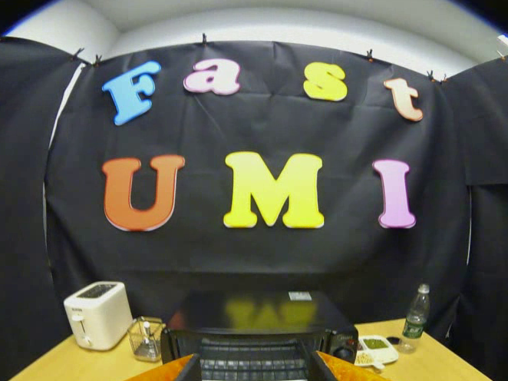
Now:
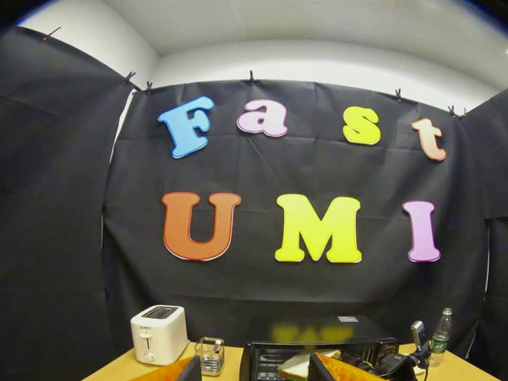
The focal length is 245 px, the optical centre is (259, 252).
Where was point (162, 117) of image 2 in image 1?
[106, 86]
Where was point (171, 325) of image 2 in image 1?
[104, 305]
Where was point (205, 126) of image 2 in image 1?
[150, 89]
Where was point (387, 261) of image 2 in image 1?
[354, 226]
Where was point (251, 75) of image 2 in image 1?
[204, 38]
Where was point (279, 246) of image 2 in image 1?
[228, 211]
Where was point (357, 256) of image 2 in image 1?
[318, 221]
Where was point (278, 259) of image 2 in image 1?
[227, 225]
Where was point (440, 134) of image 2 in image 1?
[416, 95]
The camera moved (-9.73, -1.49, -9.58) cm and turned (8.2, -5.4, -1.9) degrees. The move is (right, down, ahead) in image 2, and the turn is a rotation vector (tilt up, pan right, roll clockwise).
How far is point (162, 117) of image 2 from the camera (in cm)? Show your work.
In image 1: (106, 86)
Lens distortion: too large to triangulate
Depth ≈ 89.5 cm
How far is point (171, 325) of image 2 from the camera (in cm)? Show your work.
In image 1: (104, 305)
Lens distortion: too large to triangulate
Depth ≈ 59.2 cm
